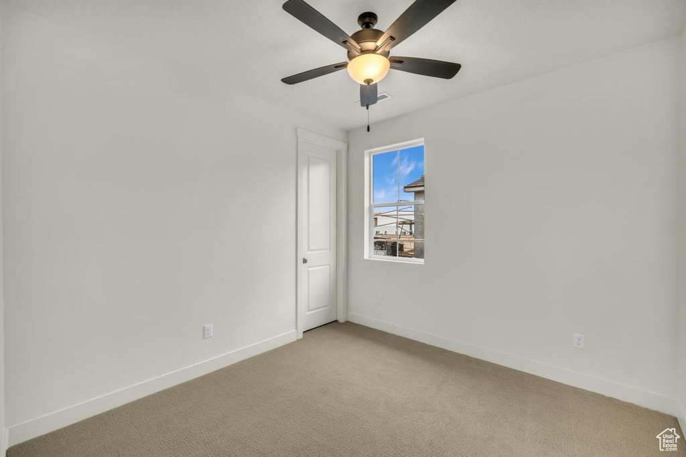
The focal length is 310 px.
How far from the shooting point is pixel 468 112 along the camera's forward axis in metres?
3.09

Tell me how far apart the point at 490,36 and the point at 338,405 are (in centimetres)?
277

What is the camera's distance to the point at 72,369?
206 centimetres

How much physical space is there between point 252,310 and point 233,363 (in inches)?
19.8

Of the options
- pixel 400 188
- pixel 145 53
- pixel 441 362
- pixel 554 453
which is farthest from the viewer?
pixel 400 188

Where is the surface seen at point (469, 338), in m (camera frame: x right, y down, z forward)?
(1.27, 1.10, 3.12)

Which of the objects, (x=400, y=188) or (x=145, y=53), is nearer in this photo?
(x=145, y=53)

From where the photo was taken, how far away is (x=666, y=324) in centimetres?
217

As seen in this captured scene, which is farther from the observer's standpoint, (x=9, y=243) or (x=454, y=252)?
(x=454, y=252)

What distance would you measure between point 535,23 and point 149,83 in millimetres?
2746

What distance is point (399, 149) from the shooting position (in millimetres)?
3807

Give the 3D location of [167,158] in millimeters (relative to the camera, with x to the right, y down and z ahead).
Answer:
(-1412, -567, 2520)

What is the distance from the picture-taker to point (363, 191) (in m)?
4.01

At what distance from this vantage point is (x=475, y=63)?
2443 mm

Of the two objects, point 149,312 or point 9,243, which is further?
point 149,312

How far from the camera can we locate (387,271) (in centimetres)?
379

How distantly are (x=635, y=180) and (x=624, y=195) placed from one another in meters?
0.12

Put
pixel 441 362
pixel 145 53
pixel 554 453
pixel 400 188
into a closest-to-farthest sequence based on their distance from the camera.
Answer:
pixel 554 453
pixel 145 53
pixel 441 362
pixel 400 188

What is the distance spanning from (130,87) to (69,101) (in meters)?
0.40

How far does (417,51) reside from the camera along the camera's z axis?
7.38 feet

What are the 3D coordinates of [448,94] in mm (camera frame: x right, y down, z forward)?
(1022, -1304, 3027)

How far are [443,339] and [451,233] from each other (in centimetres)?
113

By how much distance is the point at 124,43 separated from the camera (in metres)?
2.23
